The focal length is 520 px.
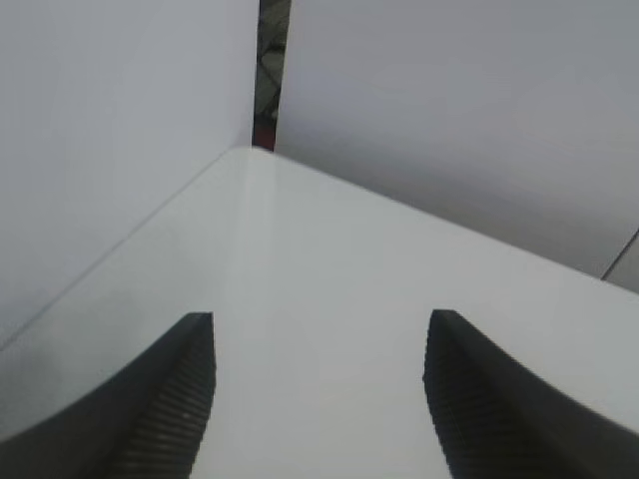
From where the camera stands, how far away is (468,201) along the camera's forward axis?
1.997 ft

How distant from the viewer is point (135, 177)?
1.391 ft

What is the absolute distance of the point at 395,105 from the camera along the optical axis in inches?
22.49

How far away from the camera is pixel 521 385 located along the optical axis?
0.09 metres

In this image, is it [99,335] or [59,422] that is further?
[99,335]

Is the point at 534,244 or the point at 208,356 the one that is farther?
the point at 534,244

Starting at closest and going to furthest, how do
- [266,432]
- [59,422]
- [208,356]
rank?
1. [59,422]
2. [208,356]
3. [266,432]

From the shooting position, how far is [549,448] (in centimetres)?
6.7

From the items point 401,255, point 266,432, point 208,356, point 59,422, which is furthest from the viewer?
point 401,255

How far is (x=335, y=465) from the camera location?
327mm

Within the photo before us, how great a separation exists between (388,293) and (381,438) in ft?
0.42

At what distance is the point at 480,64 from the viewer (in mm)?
505

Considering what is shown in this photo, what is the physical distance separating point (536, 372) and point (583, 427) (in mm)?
363

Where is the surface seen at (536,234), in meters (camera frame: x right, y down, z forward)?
(0.248, 0.007, 0.599)

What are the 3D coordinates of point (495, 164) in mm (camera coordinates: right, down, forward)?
(190, -70, 566)

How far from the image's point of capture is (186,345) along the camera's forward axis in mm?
101

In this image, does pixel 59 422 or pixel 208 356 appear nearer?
pixel 59 422

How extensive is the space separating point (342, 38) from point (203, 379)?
1.636 ft

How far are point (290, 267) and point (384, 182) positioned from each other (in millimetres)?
237

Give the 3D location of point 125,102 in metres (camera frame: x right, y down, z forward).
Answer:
(-0.144, -0.092, 0.381)

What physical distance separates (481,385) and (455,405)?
0.051ft

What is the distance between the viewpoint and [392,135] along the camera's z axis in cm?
59.5

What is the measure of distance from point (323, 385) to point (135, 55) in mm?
273
